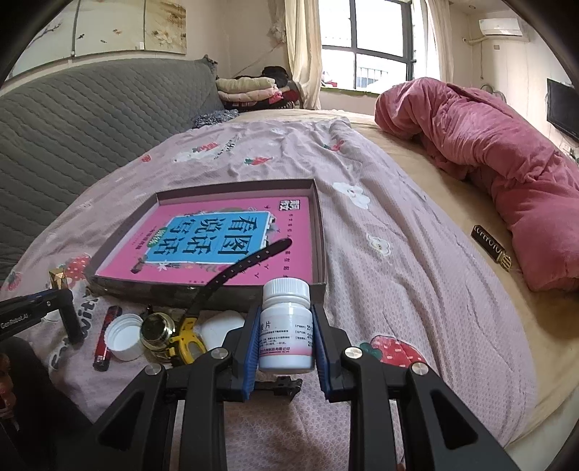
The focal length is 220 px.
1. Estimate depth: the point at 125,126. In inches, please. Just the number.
26.4
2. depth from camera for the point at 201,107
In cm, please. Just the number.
124.9
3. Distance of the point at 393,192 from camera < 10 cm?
no
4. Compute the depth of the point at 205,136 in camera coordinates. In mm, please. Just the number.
783
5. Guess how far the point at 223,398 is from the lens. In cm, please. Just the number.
6.1
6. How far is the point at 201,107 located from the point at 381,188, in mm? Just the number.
1508
